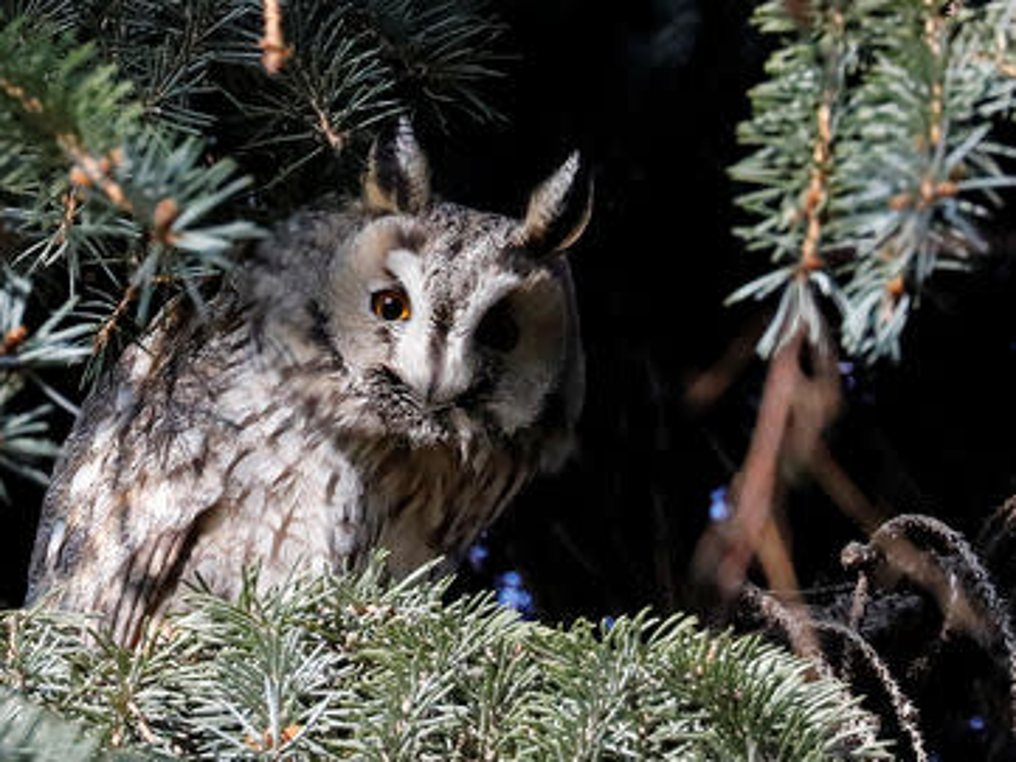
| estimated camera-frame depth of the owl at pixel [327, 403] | 876 mm. |
